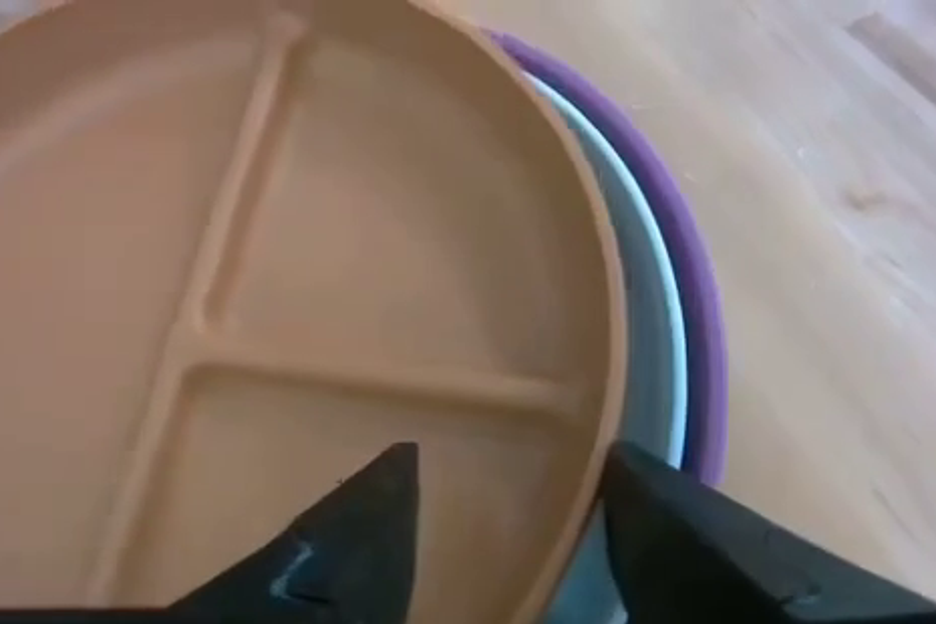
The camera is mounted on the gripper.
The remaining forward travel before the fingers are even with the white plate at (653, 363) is 26 millimeters.
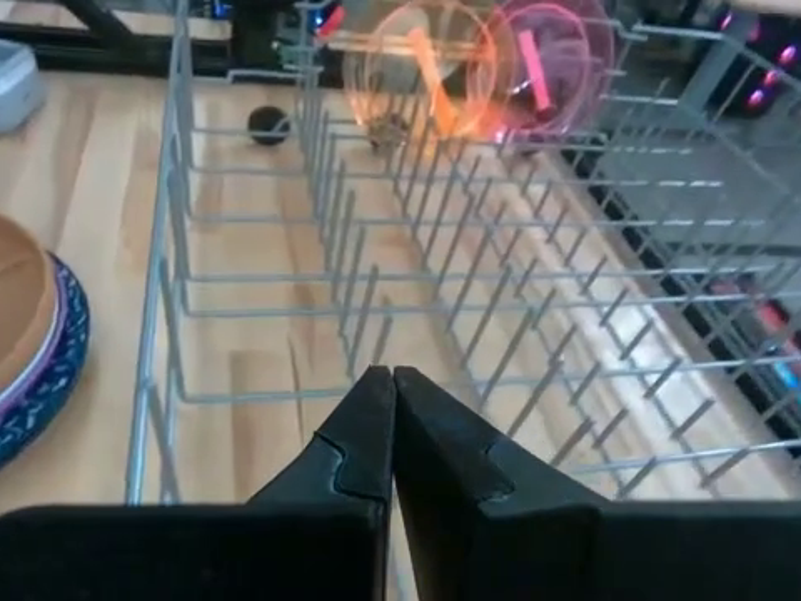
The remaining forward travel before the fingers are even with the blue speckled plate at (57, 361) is 191 millimeters.
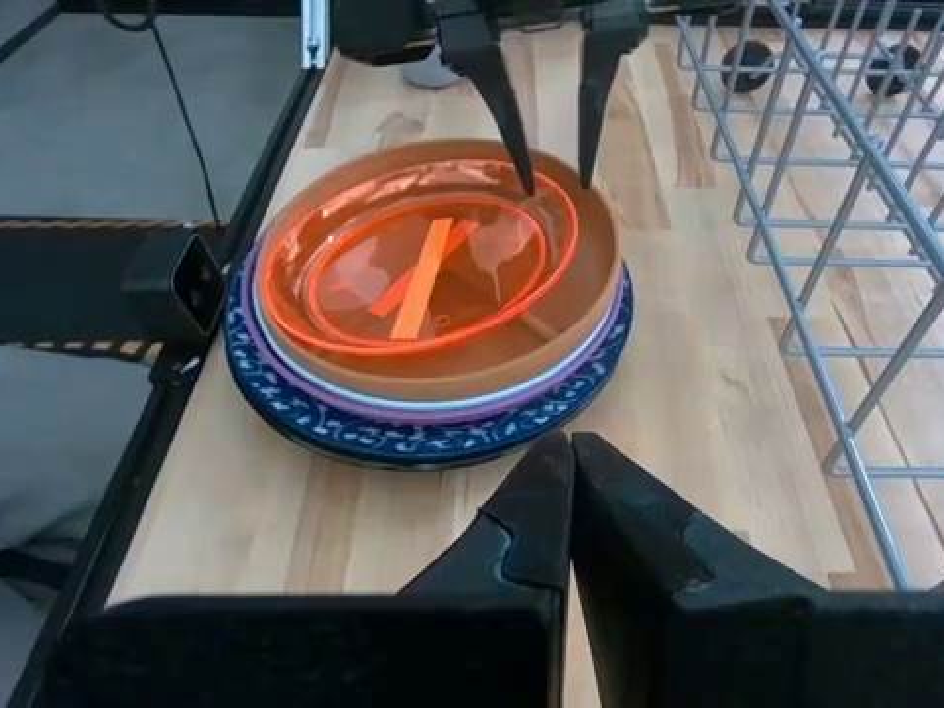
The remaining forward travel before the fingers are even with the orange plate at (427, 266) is 229 millimeters.
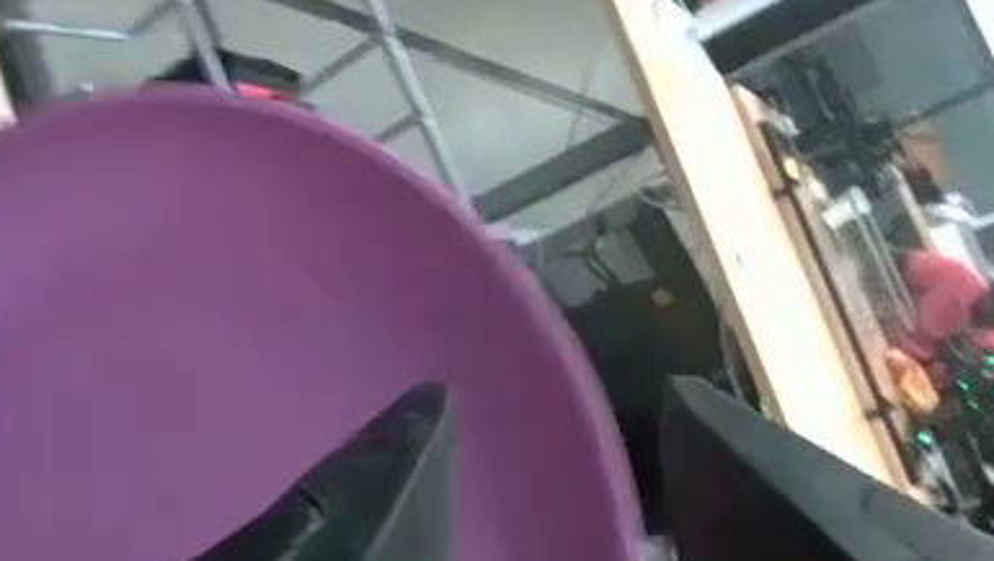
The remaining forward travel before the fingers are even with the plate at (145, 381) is 65 millimeters.
